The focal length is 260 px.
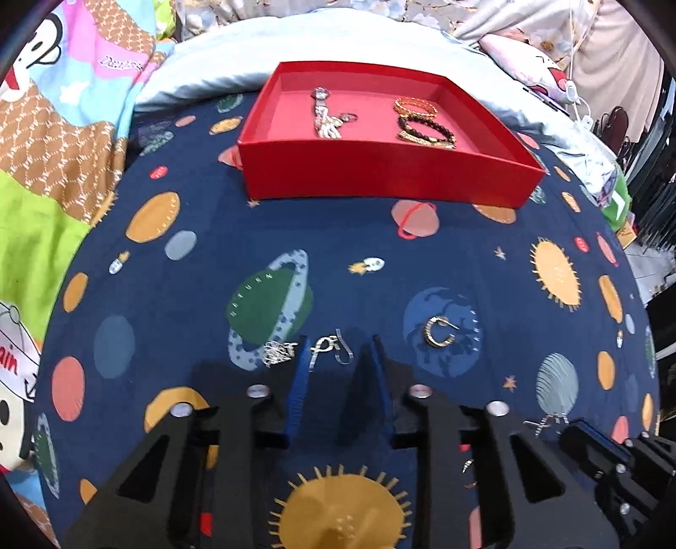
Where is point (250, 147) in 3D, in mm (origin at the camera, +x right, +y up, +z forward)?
(-52, 75, 135)

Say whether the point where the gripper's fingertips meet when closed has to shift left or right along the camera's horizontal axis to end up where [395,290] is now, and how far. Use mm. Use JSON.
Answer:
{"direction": "right", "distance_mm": 33}

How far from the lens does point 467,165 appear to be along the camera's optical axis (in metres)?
0.156

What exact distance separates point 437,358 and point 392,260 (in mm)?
64

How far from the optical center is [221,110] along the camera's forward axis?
26.7 centimetres

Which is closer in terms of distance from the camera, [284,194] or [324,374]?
[324,374]

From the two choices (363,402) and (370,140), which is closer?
(363,402)

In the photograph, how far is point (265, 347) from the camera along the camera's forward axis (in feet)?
0.410

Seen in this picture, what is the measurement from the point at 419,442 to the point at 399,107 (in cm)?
33.4

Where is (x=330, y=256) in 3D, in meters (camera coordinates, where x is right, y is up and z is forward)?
(-0.005, 0.011, 0.155)

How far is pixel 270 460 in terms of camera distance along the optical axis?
9.6cm

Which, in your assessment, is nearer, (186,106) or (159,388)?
(159,388)

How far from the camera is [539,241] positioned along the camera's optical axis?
0.589ft

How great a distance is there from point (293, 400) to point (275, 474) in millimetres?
56

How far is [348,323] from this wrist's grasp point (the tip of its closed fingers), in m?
0.012

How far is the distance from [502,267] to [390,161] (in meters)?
0.110

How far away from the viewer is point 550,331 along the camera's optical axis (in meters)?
0.138

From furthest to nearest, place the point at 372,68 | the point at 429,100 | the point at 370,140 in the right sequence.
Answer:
the point at 429,100, the point at 372,68, the point at 370,140

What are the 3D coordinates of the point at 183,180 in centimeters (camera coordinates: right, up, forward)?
(-13.6, 8.3, 18.8)

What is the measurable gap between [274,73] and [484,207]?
0.262 metres

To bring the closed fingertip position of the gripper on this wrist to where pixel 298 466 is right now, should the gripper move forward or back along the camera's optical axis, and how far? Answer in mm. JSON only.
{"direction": "back", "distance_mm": 34}

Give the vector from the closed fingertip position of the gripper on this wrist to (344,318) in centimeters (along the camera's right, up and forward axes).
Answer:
(0.3, 1.2, 0.6)

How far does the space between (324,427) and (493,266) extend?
0.150 m

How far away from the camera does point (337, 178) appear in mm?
165

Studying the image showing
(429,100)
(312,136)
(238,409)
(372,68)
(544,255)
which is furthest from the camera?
(429,100)

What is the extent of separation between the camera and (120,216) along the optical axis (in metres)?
0.166

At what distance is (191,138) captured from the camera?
22.8 cm
